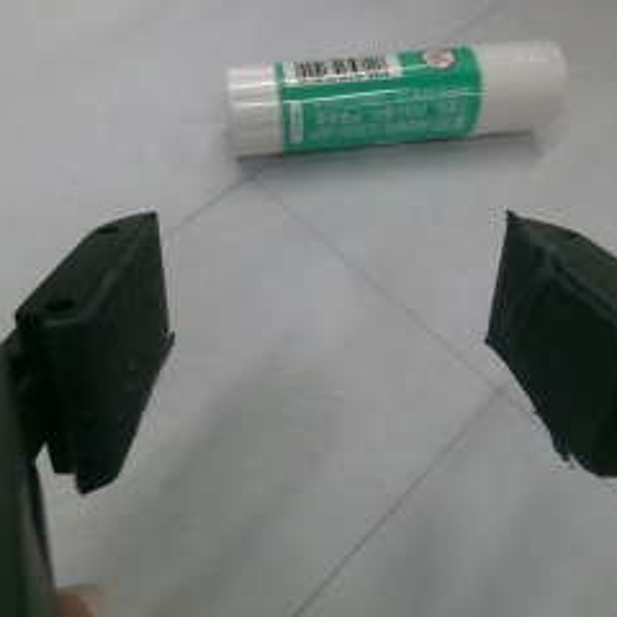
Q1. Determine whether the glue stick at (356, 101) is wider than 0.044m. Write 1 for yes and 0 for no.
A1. 0

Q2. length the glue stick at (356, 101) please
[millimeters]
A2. 95mm

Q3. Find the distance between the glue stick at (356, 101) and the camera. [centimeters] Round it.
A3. 15cm

